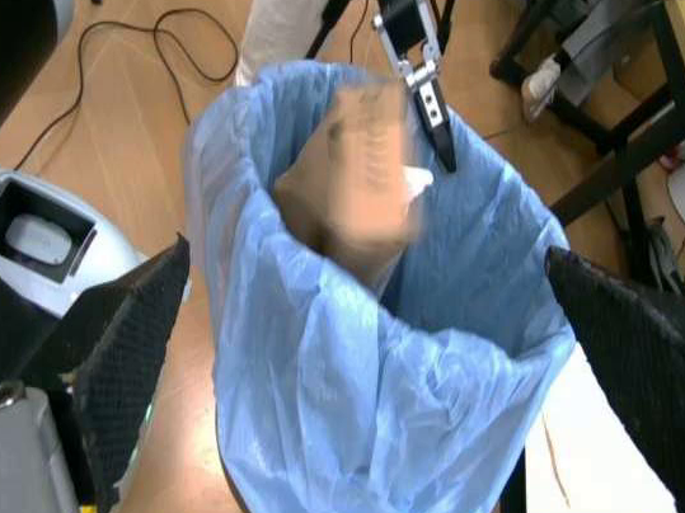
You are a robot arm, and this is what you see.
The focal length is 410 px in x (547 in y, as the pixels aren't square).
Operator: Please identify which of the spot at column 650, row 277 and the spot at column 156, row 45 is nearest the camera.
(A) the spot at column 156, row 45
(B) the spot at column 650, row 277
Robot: (A)
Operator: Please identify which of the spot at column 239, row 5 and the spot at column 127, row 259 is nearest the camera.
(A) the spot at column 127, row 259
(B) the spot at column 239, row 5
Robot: (A)
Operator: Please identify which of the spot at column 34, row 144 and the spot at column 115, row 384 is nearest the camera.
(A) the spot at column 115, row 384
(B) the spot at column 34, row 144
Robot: (A)
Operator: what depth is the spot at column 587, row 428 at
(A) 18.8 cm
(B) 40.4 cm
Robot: (B)
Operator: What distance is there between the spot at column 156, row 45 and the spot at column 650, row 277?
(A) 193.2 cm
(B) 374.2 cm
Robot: (A)
